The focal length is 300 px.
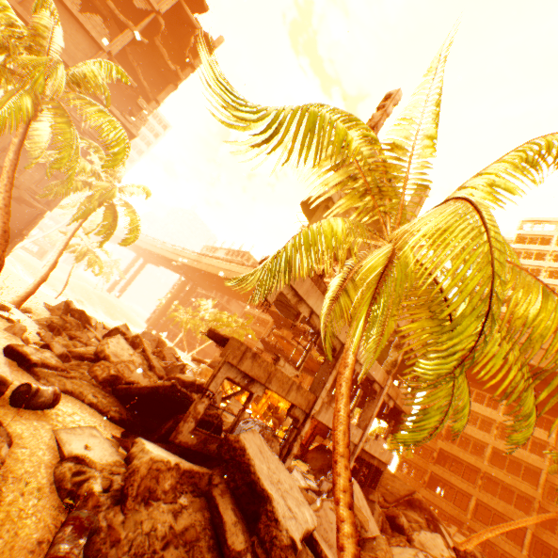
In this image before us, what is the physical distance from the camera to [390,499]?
18286mm

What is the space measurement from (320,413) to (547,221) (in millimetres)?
56483

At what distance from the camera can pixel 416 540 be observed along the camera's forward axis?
12894 millimetres

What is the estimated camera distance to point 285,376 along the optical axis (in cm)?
1017

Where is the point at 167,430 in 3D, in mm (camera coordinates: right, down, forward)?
(-3329, 4547, 9042)

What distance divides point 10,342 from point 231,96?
1120 centimetres

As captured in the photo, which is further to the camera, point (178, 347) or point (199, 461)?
point (178, 347)

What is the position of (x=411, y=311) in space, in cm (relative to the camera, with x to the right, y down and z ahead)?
(174, 43, 395)

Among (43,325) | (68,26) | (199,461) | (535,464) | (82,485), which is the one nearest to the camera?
(82,485)

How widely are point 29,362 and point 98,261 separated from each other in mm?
30762

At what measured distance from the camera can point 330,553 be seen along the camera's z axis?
8.12 metres

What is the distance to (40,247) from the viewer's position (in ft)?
198

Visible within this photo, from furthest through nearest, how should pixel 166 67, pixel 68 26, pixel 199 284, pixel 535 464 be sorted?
1. pixel 199 284
2. pixel 535 464
3. pixel 166 67
4. pixel 68 26

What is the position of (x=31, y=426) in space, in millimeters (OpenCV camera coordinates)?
(-5271, 3149, 6427)

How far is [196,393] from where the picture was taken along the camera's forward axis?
14248 millimetres

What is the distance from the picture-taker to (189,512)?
20.8 feet

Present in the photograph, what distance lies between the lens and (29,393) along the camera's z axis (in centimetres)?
675

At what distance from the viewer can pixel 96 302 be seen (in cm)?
6357

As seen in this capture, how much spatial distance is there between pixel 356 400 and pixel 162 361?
9.75 m

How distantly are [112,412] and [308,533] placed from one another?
262 inches

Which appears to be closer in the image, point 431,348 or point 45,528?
point 431,348

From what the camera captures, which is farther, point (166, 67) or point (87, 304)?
point (87, 304)

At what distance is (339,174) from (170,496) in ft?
23.5
